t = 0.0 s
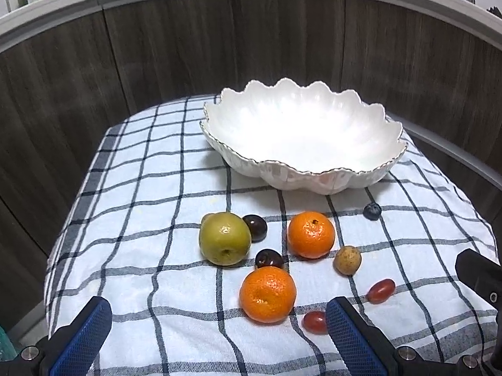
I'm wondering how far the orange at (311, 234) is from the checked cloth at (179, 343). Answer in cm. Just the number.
14.7
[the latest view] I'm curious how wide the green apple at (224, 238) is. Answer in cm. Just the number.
4.6
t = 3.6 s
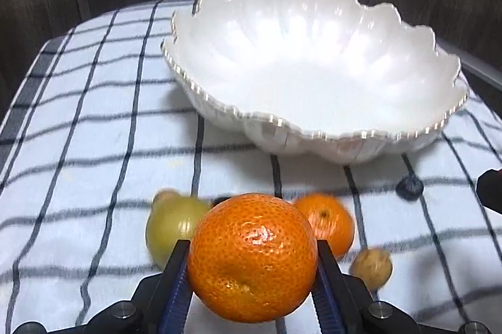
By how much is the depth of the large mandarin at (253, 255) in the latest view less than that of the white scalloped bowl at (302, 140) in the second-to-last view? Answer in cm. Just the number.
28.4
